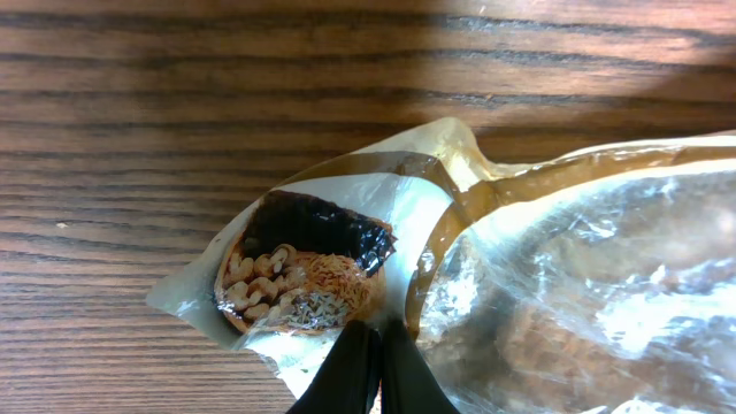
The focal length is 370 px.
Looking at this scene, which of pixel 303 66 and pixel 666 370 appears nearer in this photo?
pixel 303 66

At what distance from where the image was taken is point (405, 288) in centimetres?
8.0

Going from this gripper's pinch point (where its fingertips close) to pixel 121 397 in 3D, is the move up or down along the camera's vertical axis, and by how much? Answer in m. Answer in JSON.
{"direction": "down", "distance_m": 0.022}

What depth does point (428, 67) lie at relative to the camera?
2.50 inches

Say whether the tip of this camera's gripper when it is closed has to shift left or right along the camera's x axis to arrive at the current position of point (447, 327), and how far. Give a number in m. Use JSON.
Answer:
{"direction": "right", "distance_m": 0.020}

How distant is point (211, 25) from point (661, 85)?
78mm

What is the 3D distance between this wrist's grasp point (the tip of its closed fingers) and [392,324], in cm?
1.2

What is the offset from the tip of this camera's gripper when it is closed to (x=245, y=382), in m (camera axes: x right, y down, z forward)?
(-0.034, 0.016, 0.010)

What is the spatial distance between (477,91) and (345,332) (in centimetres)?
5.7

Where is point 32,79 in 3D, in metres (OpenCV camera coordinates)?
(-0.058, -0.022, 0.064)

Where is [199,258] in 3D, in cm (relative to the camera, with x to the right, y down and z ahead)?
(-3.7, 1.1, 8.2)

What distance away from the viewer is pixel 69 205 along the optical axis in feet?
0.25

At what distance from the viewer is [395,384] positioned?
0.208 ft

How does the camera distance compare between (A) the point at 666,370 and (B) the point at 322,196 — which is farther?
(A) the point at 666,370

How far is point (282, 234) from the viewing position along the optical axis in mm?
71

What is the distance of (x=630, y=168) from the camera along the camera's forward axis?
0.225 feet

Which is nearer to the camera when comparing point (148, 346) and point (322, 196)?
point (322, 196)

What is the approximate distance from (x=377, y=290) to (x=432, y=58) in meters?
0.05

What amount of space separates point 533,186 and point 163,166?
0.233 feet

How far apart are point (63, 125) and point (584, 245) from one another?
0.10 m

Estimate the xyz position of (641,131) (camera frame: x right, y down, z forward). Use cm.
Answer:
(5.1, -1.4, 6.9)

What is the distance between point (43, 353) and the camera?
0.10m

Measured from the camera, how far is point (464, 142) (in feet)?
0.22

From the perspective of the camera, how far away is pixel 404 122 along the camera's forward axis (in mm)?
68
